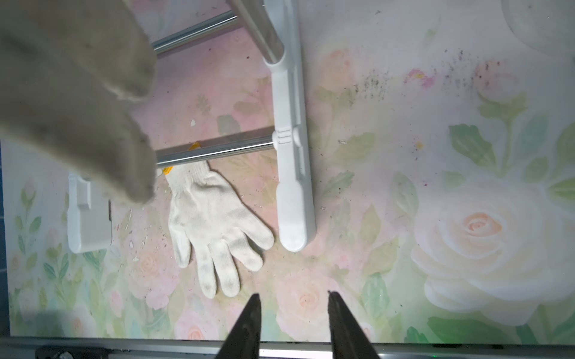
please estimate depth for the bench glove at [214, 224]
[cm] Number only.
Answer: 28.2
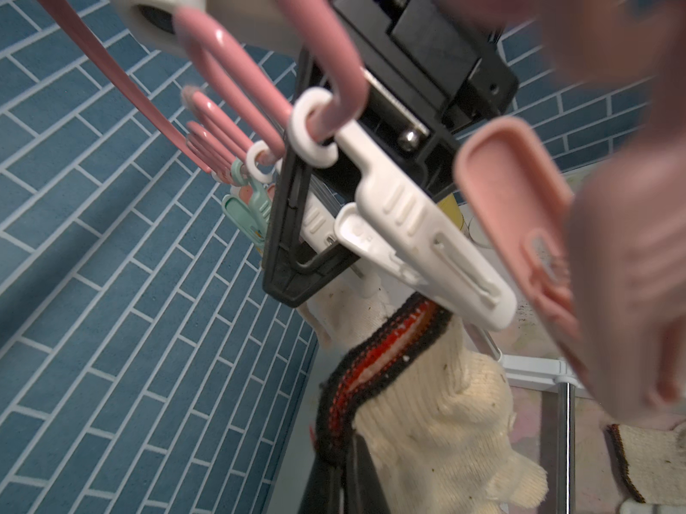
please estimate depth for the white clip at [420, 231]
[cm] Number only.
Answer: 7.3
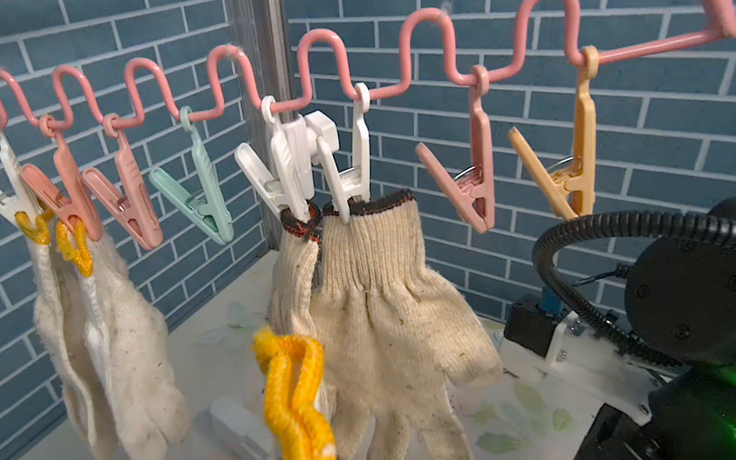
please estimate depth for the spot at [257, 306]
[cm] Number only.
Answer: 77.0
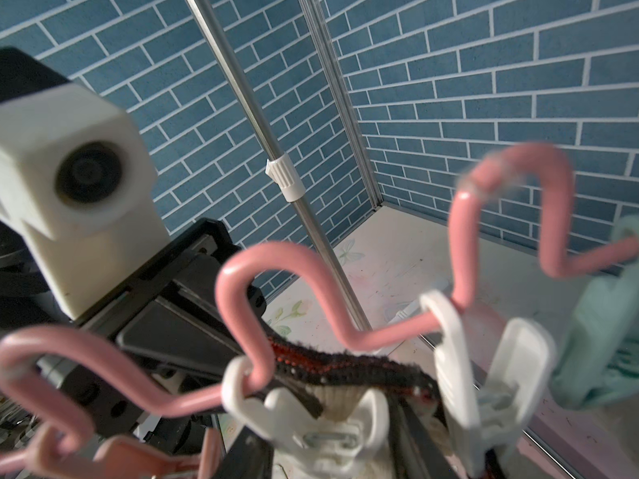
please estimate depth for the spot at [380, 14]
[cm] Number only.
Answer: 56.0
